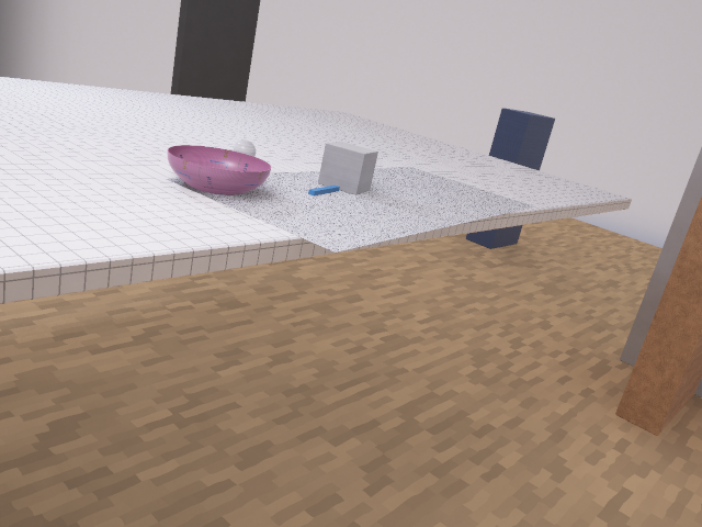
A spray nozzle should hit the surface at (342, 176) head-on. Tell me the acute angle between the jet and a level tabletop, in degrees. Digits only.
0
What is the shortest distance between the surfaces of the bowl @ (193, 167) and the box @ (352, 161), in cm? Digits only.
14.1
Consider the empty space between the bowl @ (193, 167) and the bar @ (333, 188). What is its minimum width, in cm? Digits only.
8.0
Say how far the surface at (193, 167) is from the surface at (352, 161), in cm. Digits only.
29.4
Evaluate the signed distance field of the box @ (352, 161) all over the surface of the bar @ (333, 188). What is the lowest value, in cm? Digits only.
0.6
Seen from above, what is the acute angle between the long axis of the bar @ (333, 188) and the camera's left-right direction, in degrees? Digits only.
62
